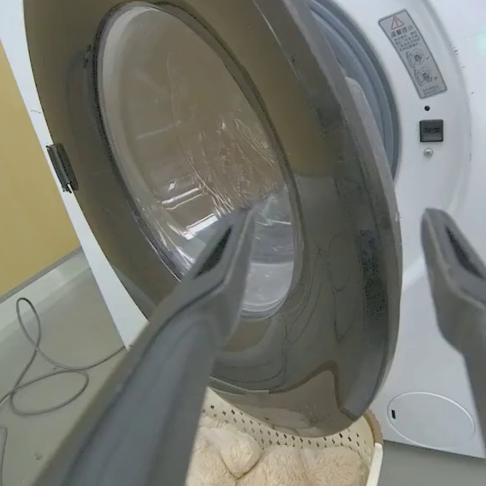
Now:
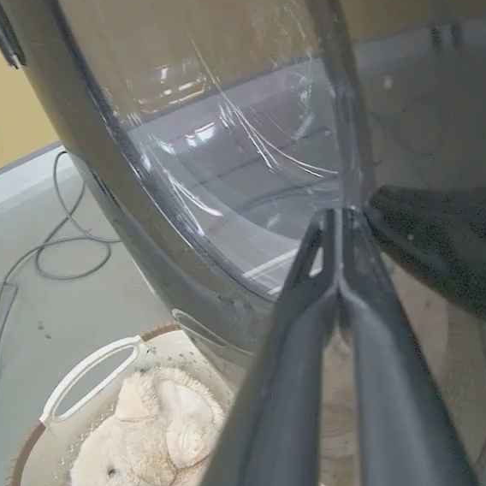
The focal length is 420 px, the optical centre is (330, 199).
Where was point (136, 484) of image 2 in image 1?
out of view
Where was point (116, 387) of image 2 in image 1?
hidden
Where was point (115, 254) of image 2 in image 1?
[93, 379]
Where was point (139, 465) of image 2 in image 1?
[203, 480]
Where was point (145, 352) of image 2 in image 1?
hidden
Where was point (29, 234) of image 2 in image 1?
[0, 383]
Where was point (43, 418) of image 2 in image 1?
hidden
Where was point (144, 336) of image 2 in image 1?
hidden
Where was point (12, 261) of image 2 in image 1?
out of view
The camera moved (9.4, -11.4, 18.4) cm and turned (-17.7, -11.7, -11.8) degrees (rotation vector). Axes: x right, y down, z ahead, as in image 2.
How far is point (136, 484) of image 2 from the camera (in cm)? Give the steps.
Match in image 1: out of view, so can't triangulate
Estimated depth ≈ 37.2 cm
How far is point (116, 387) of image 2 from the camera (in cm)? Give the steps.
Match in image 1: hidden, so can't triangulate
Estimated depth ≈ 45.9 cm
